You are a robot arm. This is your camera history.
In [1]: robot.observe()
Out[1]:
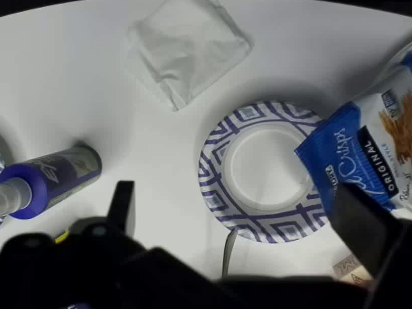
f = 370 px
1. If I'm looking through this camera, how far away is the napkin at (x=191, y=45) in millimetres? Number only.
414
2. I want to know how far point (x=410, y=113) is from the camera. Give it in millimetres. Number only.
361
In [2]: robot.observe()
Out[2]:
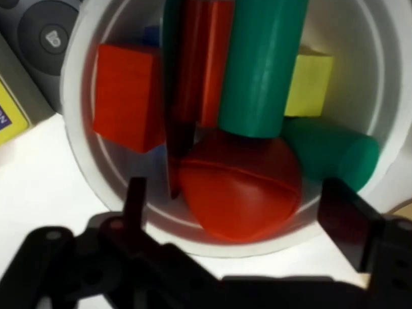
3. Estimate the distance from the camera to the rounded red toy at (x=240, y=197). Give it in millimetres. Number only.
167
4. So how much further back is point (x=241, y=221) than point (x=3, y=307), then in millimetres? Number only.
93
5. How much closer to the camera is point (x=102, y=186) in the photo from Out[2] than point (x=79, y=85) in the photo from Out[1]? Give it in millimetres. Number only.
260
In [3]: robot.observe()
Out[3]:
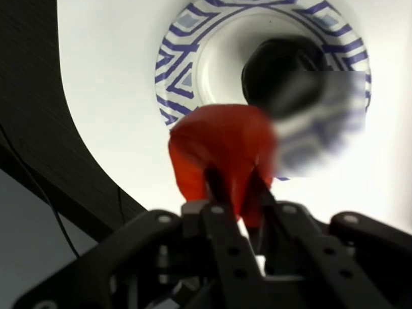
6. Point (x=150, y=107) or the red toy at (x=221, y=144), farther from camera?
point (x=150, y=107)
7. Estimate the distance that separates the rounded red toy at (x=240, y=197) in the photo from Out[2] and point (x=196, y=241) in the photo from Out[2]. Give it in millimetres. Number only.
40
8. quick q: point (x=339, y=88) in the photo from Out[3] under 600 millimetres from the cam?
yes
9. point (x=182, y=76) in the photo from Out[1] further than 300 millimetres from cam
yes
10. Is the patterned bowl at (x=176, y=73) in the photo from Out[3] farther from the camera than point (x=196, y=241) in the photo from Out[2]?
yes
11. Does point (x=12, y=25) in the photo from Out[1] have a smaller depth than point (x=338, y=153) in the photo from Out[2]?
no
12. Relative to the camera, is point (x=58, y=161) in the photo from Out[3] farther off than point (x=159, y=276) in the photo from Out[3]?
yes
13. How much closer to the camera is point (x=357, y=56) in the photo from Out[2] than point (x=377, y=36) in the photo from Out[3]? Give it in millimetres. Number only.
81
